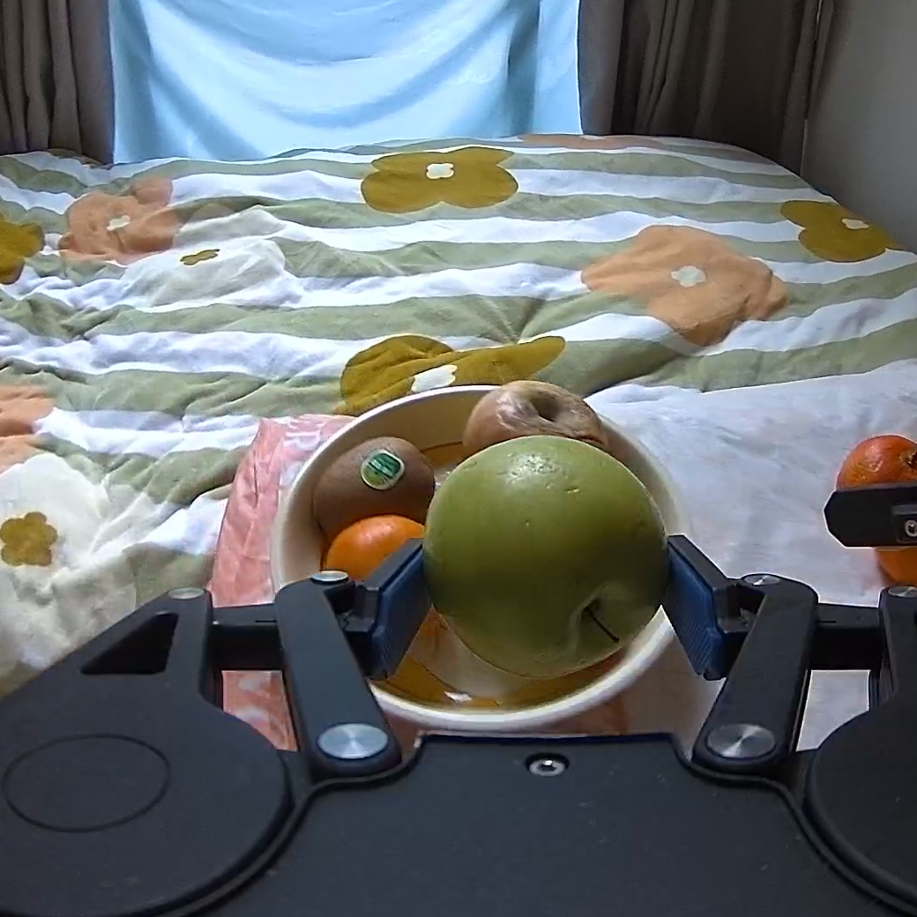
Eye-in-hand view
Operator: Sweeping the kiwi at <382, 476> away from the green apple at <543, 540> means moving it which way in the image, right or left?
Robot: left
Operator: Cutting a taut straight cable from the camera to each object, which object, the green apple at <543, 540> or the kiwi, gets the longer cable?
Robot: the kiwi
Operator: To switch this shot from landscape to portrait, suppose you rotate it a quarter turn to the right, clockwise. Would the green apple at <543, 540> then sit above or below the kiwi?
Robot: below
